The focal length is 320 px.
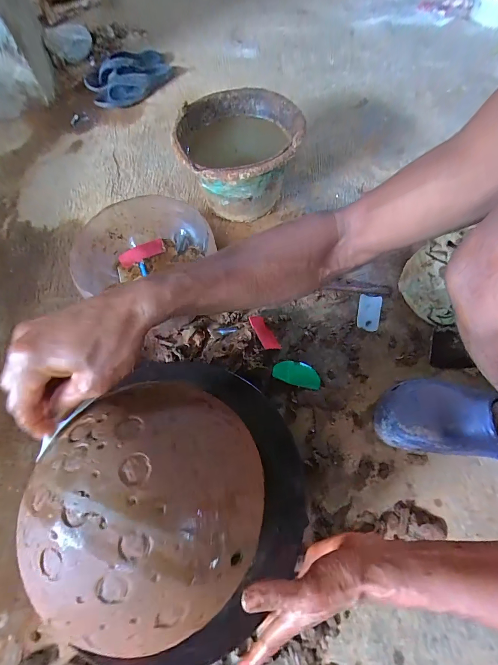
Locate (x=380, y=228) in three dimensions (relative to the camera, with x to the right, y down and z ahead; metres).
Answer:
(0.124, -0.097, 0.302)

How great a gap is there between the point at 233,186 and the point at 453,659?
29.67 inches

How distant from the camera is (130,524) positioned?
224 mm

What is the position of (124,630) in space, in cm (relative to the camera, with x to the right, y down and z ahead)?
(-8.7, 20.9, 22.6)

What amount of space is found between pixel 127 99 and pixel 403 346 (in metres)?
1.093

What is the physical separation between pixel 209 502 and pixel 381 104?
1050 millimetres

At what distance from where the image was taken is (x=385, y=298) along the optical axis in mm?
611

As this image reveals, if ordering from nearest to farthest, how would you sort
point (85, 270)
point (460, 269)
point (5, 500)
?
point (460, 269) → point (5, 500) → point (85, 270)

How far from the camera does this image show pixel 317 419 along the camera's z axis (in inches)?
20.47

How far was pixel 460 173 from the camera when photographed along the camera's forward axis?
0.791 ft

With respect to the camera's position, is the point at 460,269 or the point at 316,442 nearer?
the point at 460,269

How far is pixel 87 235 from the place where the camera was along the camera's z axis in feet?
1.939

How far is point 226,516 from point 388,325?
1.496 ft

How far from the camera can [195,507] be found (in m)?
0.246

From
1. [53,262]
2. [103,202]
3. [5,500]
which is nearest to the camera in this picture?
[5,500]

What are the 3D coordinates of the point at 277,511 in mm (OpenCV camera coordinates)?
(40, 254, 457)

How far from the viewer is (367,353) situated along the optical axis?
1.863ft

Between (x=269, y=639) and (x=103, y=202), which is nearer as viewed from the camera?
(x=269, y=639)

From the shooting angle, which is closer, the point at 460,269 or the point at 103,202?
the point at 460,269

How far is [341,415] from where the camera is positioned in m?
0.525

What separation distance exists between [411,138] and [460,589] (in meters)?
0.962

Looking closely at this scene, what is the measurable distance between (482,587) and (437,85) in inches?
43.32

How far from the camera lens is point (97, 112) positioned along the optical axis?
3.198 ft
